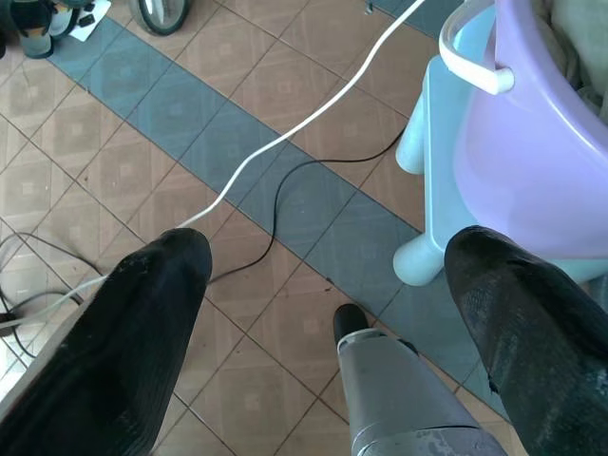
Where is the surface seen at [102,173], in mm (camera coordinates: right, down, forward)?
(-503, -130, 944)

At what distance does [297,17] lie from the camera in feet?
3.049

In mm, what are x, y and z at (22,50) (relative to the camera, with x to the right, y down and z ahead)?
(-767, -473, 1036)

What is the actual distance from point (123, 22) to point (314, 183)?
684 mm

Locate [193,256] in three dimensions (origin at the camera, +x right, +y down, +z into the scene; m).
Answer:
(-0.027, 0.007, 0.091)

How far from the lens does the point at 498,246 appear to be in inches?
3.24

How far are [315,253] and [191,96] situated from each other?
494 mm

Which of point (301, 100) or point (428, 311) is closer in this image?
point (428, 311)

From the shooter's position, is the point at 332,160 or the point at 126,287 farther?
the point at 332,160

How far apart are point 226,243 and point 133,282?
80.9 centimetres

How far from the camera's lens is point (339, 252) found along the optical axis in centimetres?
81.7

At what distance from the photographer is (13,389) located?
5.6cm

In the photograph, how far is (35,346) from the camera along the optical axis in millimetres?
901

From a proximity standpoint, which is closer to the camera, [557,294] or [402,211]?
[557,294]

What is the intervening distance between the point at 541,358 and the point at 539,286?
0.47 inches

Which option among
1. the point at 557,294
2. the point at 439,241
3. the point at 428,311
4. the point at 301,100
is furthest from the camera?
the point at 301,100

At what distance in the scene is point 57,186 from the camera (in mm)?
960

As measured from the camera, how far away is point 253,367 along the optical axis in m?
0.807

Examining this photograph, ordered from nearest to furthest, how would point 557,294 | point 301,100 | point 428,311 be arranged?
point 557,294 < point 428,311 < point 301,100

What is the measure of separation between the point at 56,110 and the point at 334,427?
3.338 ft

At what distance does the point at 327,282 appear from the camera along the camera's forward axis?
2.661 ft

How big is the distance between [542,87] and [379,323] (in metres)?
0.634

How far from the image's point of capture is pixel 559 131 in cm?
21.4
